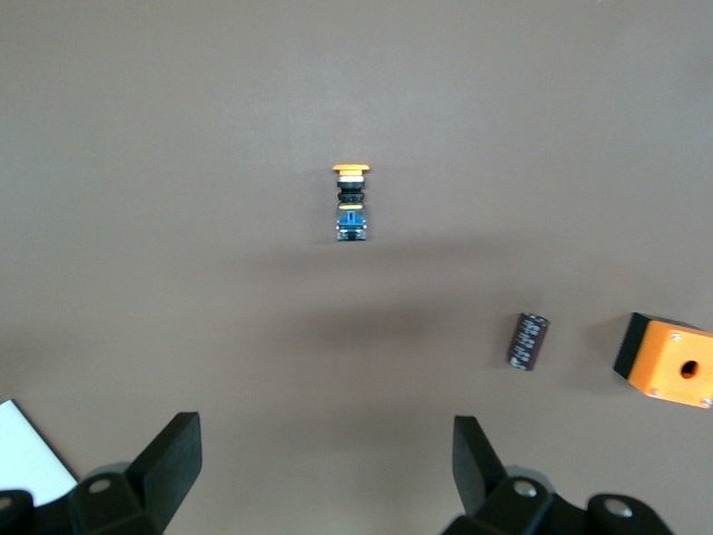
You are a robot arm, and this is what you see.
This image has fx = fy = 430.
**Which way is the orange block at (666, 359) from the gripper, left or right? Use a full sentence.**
To line up with the orange block at (666, 359), the gripper must shift right.

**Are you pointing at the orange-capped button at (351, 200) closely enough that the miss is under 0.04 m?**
no

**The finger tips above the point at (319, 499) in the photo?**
Yes.

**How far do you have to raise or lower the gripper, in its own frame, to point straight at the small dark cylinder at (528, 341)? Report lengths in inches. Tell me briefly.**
It's 2.4 in down.

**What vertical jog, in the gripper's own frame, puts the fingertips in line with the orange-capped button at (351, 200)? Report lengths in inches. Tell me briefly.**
It's 3.9 in up in the gripper's frame.

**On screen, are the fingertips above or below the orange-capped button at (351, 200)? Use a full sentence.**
In the frame, the fingertips are below the orange-capped button at (351, 200).

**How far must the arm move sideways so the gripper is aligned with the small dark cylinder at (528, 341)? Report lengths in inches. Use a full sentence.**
I need to move sideways to line up with the small dark cylinder at (528, 341), and the move is 8.2 in right.

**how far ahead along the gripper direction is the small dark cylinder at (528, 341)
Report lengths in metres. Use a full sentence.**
Along where the gripper points, the separation between its tips and the small dark cylinder at (528, 341) is 0.321 m.

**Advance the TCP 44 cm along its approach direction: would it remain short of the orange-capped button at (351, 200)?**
no

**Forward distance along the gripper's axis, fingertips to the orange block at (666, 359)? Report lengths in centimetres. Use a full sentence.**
The along-axis distance from the fingertips to the orange block at (666, 359) works out to 28.1 cm.

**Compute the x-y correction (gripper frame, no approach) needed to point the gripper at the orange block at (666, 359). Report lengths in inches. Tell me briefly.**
Go 13.4 in right and 2.7 in down.

